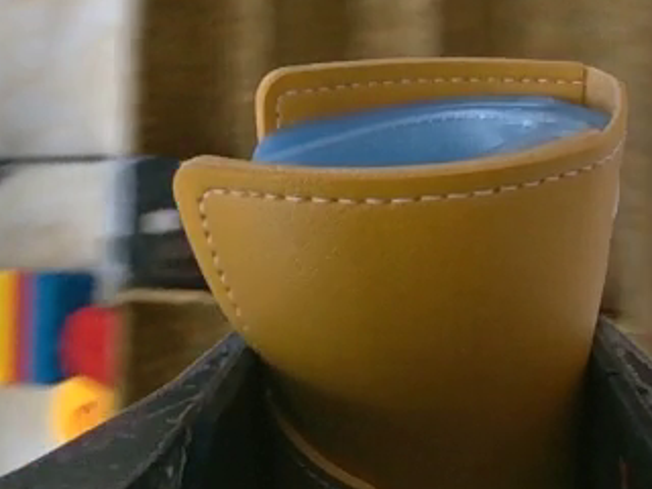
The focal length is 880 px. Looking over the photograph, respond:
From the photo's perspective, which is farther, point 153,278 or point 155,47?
point 155,47

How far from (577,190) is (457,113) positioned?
0.095 ft

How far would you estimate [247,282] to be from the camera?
110 millimetres

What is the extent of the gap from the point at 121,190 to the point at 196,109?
67 millimetres

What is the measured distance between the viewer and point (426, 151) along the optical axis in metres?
0.12

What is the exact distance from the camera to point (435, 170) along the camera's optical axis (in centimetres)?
9.6

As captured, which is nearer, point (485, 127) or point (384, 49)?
point (485, 127)

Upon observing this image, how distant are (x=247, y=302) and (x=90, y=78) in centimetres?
46.7

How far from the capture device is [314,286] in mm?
104

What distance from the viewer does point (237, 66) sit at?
1.531 feet

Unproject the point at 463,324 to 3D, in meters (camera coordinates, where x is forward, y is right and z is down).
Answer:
(0.102, 0.016, 0.009)

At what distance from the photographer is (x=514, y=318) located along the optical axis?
4.06 inches

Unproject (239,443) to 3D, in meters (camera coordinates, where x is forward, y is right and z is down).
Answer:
(0.106, -0.010, 0.023)

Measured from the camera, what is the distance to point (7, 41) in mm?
612

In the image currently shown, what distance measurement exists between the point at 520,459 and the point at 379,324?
27 mm

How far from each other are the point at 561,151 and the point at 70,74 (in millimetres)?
508

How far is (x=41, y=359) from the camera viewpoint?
1.680ft

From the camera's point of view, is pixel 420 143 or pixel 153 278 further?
pixel 153 278

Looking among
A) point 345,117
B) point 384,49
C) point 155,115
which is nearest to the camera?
point 345,117

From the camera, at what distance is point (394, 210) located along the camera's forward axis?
97 mm

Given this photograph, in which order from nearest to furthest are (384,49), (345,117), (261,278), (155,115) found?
1. (261,278)
2. (345,117)
3. (384,49)
4. (155,115)

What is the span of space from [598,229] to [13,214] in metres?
0.54

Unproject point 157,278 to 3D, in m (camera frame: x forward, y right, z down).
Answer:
(0.404, -0.072, 0.014)
